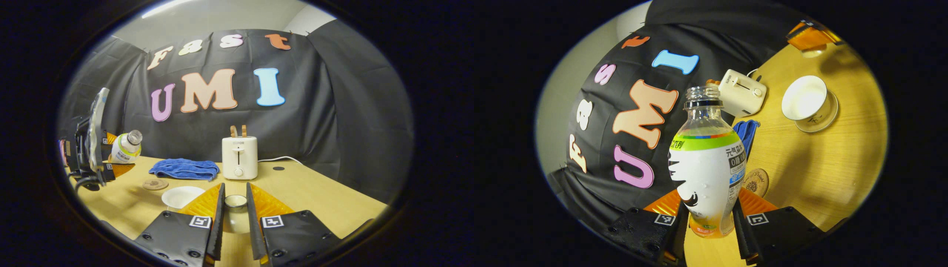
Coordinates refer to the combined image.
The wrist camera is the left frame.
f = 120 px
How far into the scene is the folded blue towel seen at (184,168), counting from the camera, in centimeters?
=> 46.9
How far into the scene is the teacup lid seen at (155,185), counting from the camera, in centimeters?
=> 32.4
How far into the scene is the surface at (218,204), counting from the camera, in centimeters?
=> 9.2
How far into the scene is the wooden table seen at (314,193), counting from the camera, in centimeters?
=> 26.9
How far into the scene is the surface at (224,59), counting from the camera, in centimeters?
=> 80.8
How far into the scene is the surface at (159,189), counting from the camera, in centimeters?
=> 29.8
